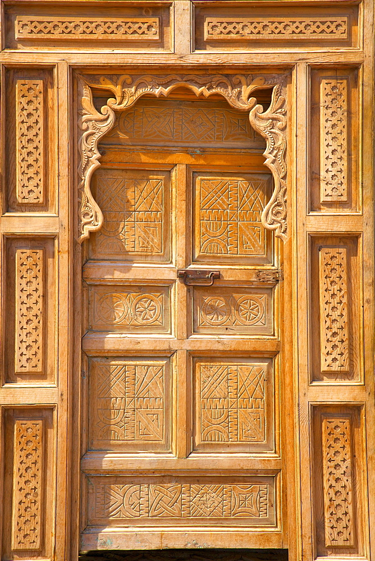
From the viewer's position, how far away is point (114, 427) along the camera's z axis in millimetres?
2881

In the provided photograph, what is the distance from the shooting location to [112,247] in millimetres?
2924

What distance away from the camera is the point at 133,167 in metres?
2.93

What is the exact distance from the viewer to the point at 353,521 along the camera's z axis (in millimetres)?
2750

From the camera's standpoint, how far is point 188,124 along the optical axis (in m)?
2.95

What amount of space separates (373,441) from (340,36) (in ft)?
7.76

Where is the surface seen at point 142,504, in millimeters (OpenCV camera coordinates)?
(-271, 1345, 2854)

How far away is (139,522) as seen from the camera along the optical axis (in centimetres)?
284

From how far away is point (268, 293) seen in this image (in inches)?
117

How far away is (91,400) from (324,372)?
4.58ft

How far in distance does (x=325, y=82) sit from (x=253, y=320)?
4.83ft

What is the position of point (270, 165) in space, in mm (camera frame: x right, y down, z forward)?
(492, -681, 2811)

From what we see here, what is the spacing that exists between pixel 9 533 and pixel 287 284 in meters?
2.16

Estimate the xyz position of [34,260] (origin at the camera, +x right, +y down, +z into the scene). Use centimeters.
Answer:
(-89, -12, 276)

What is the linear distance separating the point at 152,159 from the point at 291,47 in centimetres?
104

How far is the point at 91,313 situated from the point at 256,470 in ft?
4.54

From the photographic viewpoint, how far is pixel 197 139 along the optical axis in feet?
9.66

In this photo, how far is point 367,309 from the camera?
2.77 m
